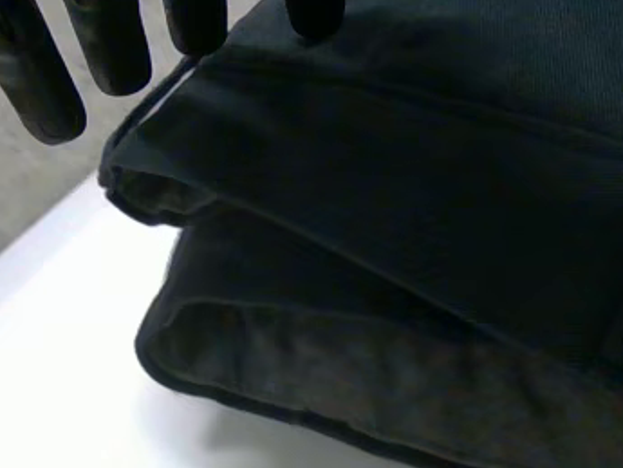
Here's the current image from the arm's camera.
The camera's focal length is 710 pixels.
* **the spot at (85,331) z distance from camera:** 31.9 cm
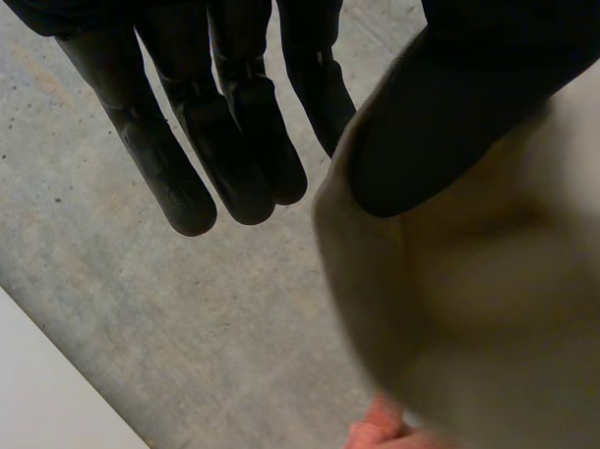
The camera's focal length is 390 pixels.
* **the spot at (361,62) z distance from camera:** 49.3 cm
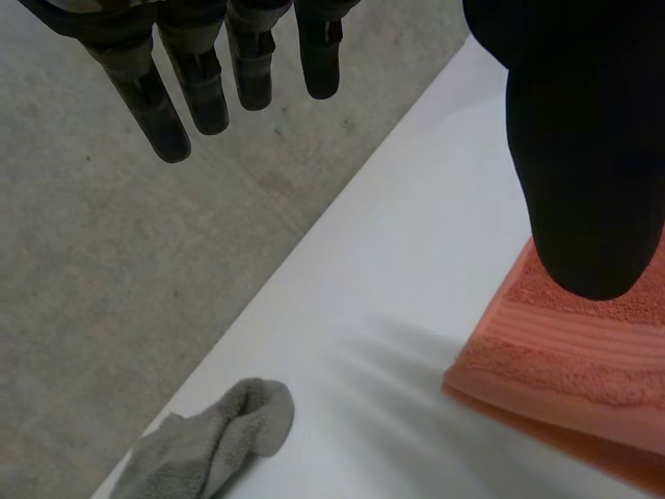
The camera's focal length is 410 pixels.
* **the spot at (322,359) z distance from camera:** 39.0 cm
